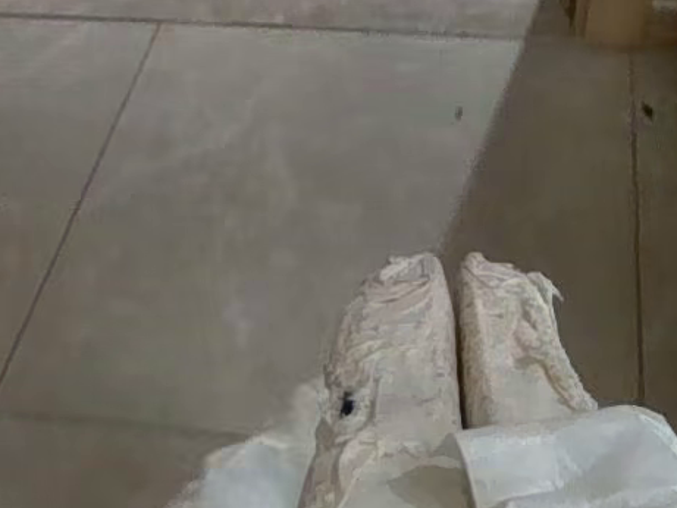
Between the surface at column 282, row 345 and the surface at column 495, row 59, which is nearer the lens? The surface at column 282, row 345 is nearer the lens.
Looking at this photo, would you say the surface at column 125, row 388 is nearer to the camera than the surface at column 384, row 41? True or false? true
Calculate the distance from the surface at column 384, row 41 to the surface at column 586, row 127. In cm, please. My estimate is 28.8 cm.
